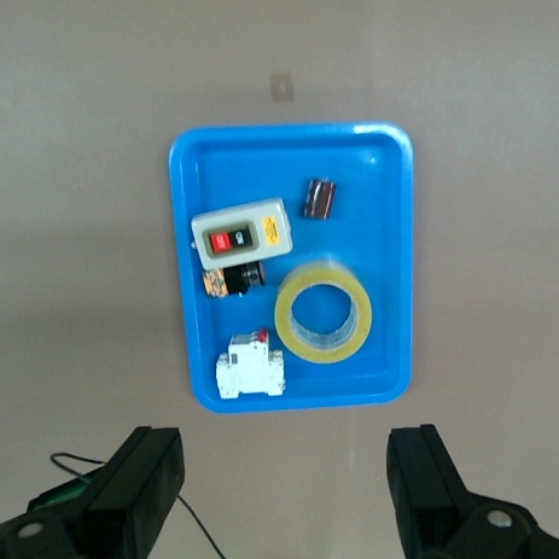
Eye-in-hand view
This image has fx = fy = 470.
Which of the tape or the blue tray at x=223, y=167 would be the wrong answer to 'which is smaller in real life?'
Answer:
the blue tray
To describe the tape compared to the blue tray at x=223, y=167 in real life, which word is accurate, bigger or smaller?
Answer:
smaller
